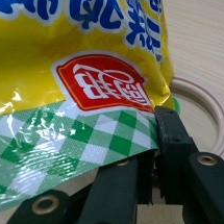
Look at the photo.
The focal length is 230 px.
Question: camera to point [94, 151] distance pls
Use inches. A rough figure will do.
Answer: Roughly 3in.

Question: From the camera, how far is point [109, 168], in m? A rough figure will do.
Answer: Roughly 0.07m.

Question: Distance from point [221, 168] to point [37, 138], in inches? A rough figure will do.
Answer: Roughly 2in.

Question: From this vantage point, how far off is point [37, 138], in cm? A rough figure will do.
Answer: Roughly 7cm.

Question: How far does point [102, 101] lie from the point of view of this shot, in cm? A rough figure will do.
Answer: Roughly 8cm.

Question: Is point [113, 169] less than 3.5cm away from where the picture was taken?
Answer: Nope.

